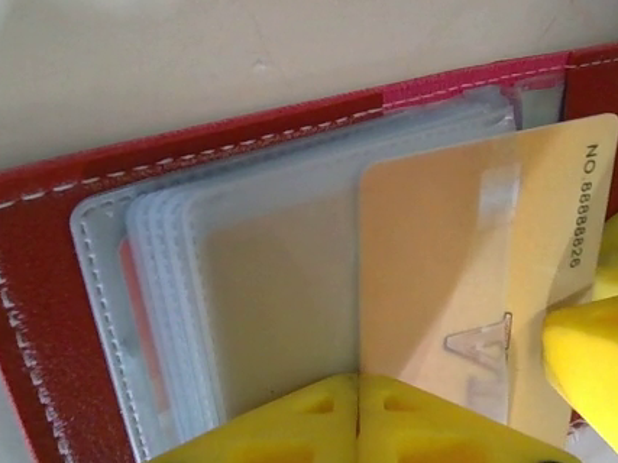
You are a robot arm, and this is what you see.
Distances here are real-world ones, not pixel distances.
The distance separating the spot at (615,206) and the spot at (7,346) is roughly 11.7 cm.
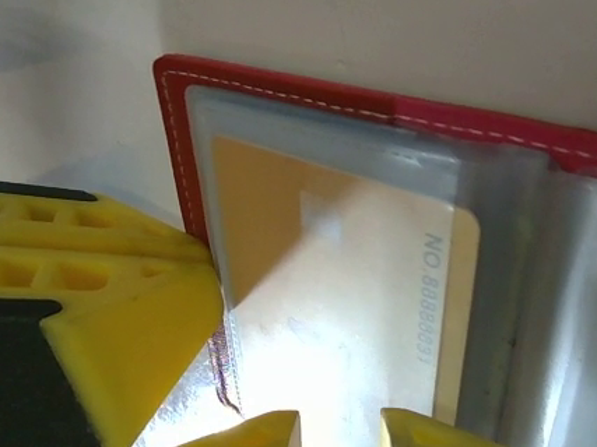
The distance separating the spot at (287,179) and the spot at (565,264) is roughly 4.7 cm.
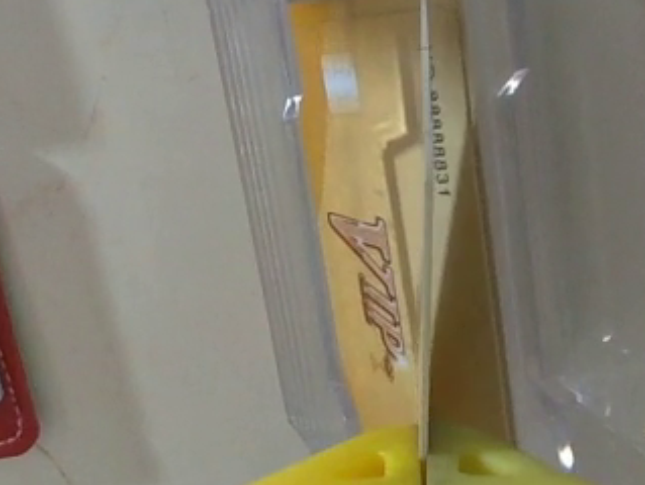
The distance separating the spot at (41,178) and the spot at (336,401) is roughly 8.1 cm.
